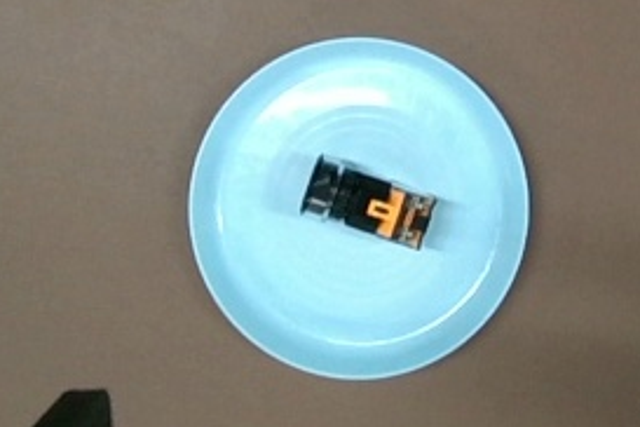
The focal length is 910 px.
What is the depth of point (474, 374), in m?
0.508
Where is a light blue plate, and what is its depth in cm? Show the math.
Location: (338, 301)
Endpoints: (359, 38), (359, 378)
Size in pixels = 378 − 38 = 340 px
True size ≈ 18.5 cm
Distance from the camera = focal length × true size / size in pixels = 910 × 18.5 / 340 = 49.5 cm
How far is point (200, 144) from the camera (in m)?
0.518
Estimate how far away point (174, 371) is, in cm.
51.2
